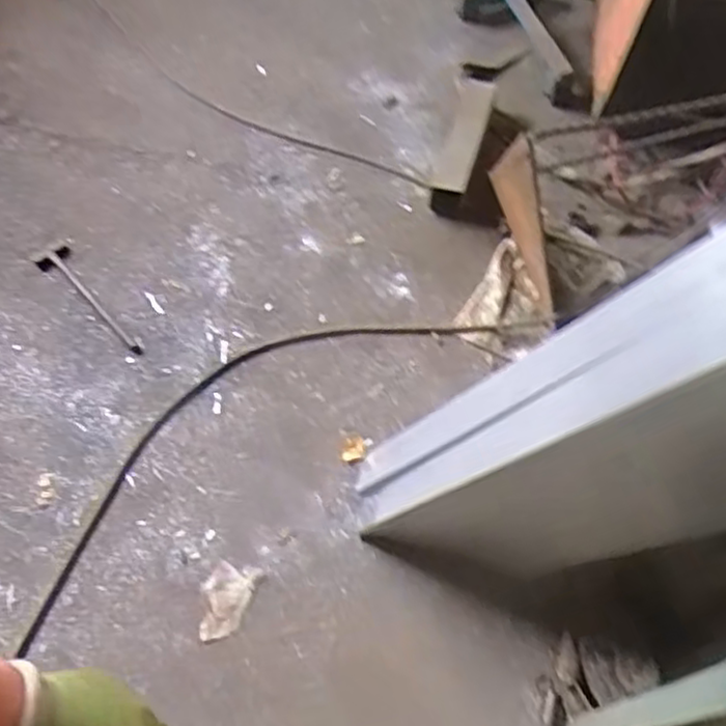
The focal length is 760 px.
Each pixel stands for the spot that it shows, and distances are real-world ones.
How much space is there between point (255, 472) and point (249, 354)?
28.7cm

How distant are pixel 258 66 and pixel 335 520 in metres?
1.34

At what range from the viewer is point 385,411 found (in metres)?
1.62

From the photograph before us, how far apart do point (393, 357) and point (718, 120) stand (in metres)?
0.92

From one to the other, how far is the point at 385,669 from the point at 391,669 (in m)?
0.01

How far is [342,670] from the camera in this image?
1.37 meters

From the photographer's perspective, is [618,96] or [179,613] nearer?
[179,613]

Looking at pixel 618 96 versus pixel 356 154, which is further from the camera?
pixel 618 96

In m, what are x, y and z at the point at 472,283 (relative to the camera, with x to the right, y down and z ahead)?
(0.271, -0.196, 1.871)

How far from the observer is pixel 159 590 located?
1.46 metres

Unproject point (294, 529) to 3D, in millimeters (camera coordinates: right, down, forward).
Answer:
(-135, 327, 1485)

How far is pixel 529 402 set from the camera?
1016 mm

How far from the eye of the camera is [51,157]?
6.551 feet

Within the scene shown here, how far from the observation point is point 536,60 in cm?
218.6

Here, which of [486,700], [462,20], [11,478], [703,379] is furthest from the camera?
[462,20]

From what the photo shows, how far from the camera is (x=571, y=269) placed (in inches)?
68.85

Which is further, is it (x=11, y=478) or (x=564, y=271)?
(x=564, y=271)

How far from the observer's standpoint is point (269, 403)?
164.5 cm

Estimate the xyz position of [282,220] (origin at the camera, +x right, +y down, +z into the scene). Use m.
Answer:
(-0.199, -0.352, 1.868)

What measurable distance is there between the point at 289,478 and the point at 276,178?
833 mm

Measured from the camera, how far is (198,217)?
1877 mm

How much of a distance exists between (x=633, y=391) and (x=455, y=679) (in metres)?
0.77

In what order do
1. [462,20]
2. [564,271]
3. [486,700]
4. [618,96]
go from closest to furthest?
[486,700] < [564,271] < [618,96] < [462,20]
